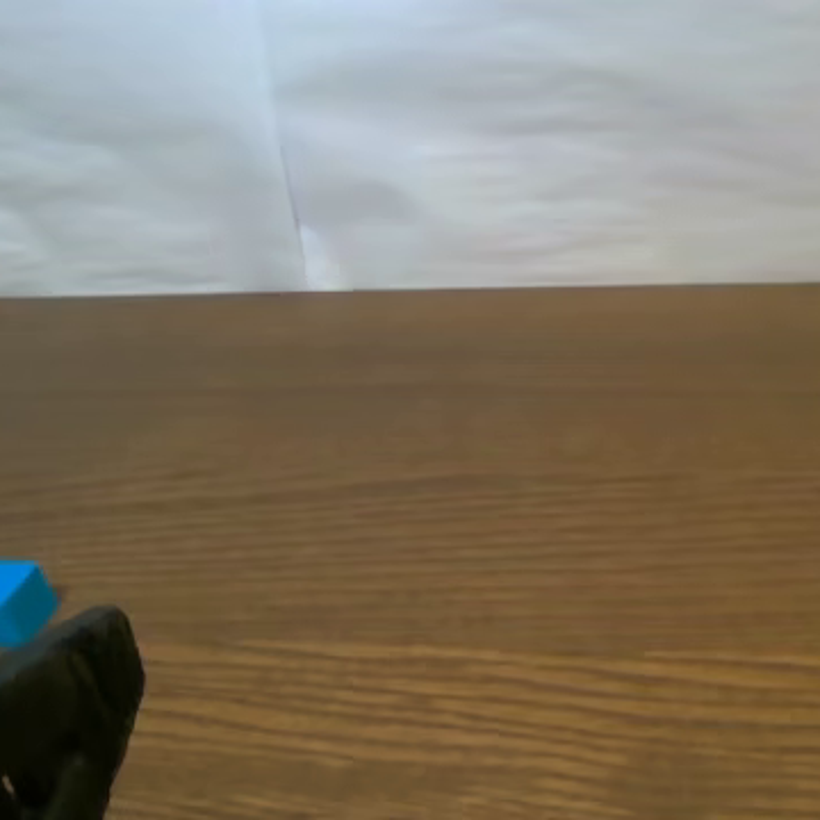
(1) From fingertips to the blue cube, what's the distance in centimeters? Use a full sentence.
Solution: The gap from the gripper tips to the blue cube is around 31.0cm.
